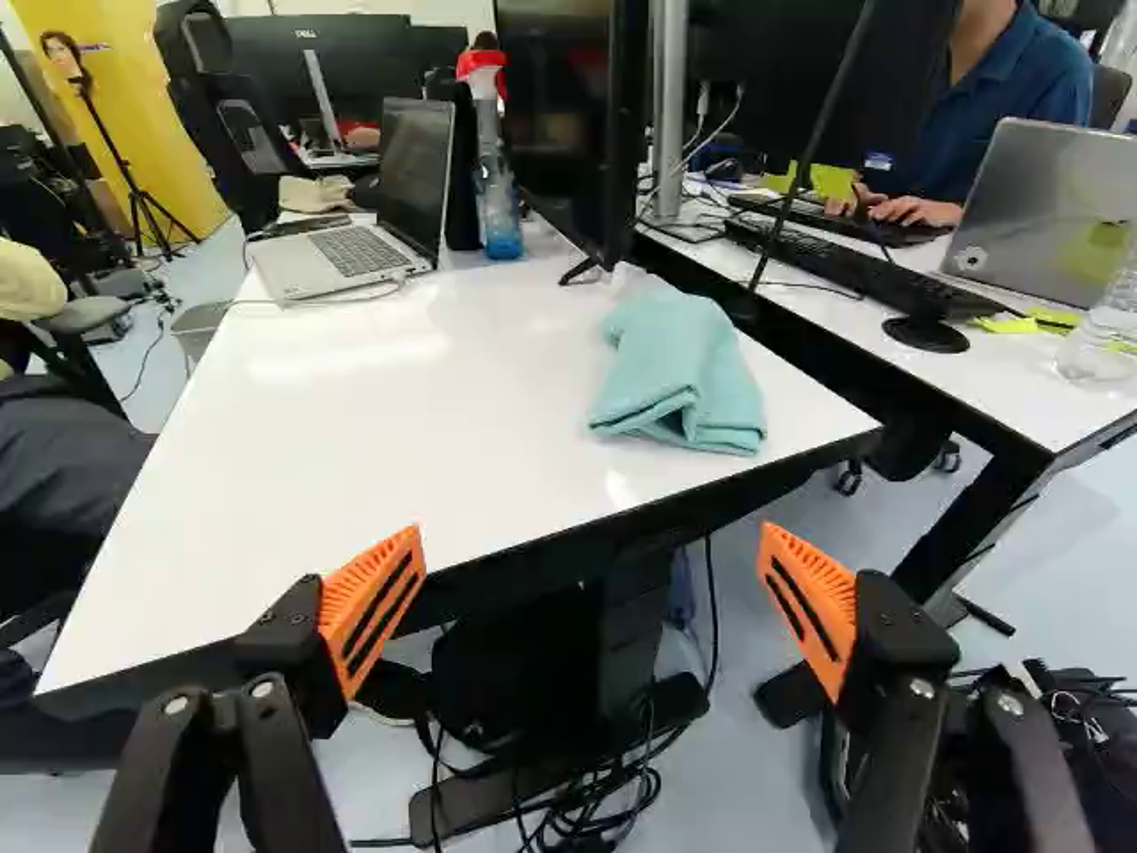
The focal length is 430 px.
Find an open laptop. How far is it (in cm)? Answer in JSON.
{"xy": [356, 249], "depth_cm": 71.5}
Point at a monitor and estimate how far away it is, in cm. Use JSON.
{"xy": [578, 125], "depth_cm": 54.0}
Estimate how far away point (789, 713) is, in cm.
85.6
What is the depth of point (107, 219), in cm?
271.4
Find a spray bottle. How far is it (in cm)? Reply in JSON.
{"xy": [496, 196], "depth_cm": 66.8}
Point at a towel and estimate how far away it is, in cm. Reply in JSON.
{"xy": [674, 374], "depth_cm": 35.3}
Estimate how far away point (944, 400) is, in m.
0.41
